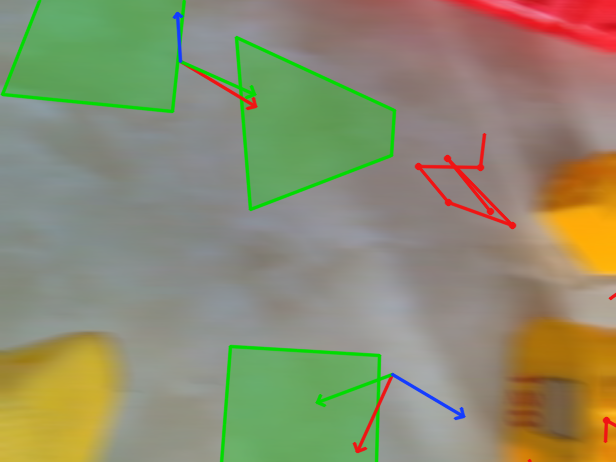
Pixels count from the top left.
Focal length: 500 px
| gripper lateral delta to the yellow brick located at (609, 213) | right: 0.092 metres |
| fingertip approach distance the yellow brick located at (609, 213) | 0.095 metres |
